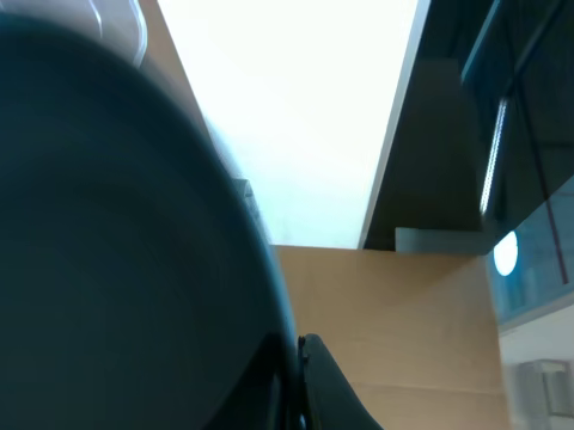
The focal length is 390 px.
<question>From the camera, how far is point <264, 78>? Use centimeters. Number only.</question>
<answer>65.1</answer>
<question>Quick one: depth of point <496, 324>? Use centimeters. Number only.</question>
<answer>113.1</answer>
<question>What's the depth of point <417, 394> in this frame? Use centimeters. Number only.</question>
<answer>106.7</answer>
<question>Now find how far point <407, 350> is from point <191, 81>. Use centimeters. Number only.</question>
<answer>92.8</answer>
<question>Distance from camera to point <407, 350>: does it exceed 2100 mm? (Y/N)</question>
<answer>N.</answer>
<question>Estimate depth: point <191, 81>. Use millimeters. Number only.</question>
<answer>668</answer>
